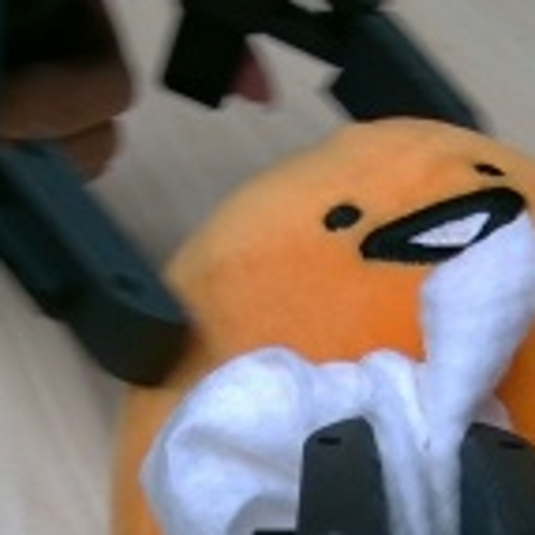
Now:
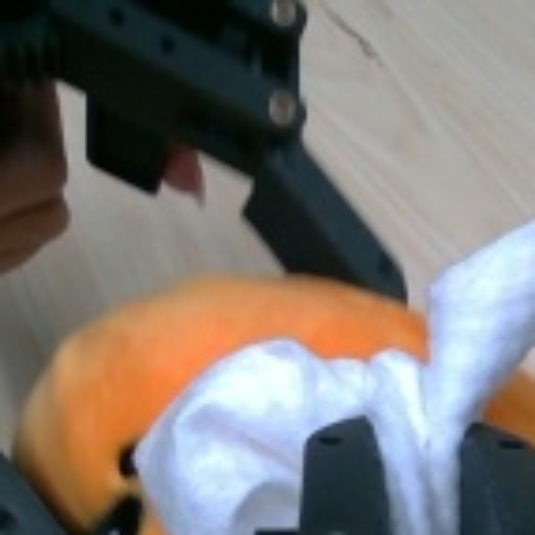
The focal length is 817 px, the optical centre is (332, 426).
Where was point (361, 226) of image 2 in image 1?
moved
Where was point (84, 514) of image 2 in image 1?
moved
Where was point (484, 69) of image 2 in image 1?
[497, 53]
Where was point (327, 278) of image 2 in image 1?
moved
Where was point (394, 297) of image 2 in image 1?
moved
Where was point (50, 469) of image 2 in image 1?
moved
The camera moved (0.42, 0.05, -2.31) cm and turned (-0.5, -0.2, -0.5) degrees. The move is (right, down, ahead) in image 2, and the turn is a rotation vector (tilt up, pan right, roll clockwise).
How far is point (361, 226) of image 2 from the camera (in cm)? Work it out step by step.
Match in image 1: it moved, so can't triangulate
Depth by eye ≈ 15.8 cm
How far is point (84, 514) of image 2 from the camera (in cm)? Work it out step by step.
Match in image 1: it moved, so can't triangulate
Depth by eye ≈ 11.4 cm
